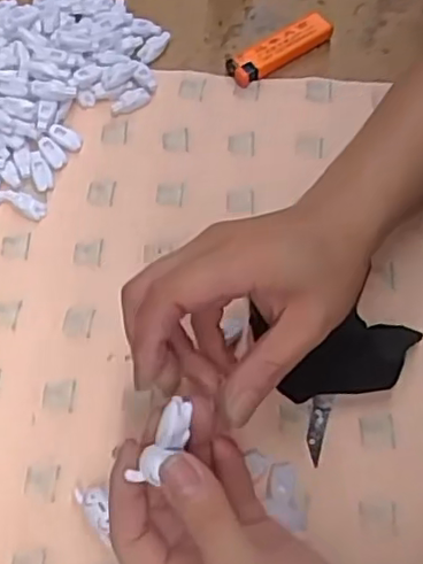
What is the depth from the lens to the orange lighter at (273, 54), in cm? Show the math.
Edge pixels: (231, 77), (329, 22)
Physical size across the view ≈ 8.1 cm
Size in the image = √((329 - 231)² + (77 - 22)²) = 112 px
Focal length ≈ 690 px
Depth = focal length · physical size / size in the image = 690 · 8.1 / 112 = 49.9 cm
